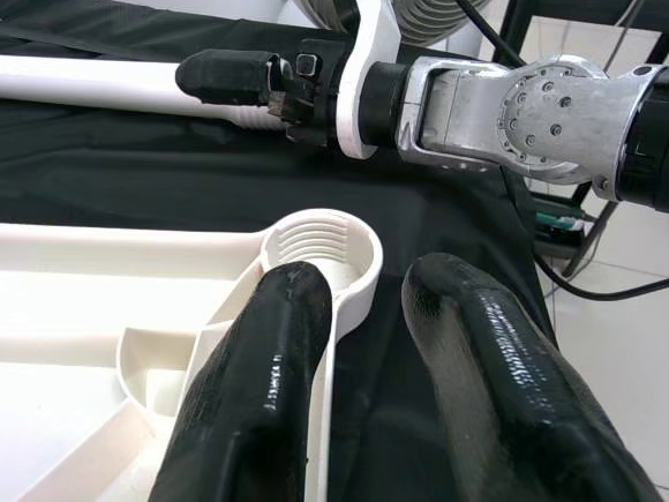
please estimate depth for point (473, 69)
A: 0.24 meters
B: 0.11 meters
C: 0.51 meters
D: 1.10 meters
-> A
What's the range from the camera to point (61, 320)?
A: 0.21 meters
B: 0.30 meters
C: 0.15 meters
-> A
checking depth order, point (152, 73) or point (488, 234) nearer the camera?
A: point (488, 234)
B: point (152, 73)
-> A
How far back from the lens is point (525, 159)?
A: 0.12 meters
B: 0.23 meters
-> B
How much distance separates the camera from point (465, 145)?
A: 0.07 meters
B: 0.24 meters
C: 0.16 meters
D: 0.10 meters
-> B
